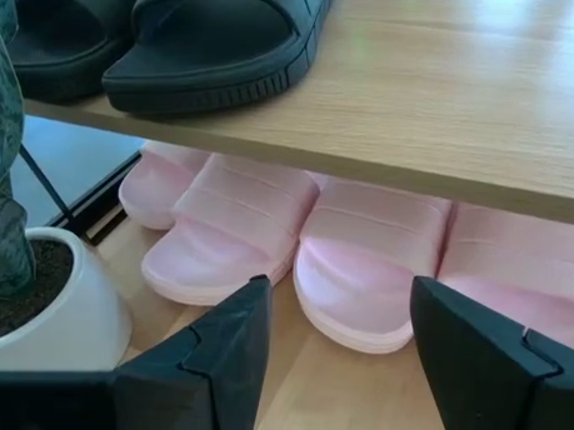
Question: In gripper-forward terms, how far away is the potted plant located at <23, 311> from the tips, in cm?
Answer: 10.3 centimeters in the pointing direction.

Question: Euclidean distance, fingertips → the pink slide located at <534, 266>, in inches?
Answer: The gap is 7.0 inches.

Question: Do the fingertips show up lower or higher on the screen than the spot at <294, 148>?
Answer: The fingertips are lower in the image.

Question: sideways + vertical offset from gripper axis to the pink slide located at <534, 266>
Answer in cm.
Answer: In gripper coordinates, pointing the fingers straight at the pink slide located at <534, 266> calls for a shift of 12.6 centimeters right and 4.4 centimeters down.

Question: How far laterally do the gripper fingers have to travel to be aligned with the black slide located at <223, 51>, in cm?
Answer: That's 4.8 centimeters left.

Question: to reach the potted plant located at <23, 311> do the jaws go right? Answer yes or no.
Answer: no

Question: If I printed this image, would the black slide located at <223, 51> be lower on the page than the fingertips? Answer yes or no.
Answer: No.

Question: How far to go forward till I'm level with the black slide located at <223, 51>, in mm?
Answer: Still 124 millimeters.

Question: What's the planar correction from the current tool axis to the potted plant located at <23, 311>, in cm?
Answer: It's 16.8 centimeters left and 6.7 centimeters down in the gripper's frame.

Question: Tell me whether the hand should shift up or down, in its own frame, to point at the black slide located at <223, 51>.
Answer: For pointing at the black slide located at <223, 51>, the required vertical shift in gripper coordinates is up.

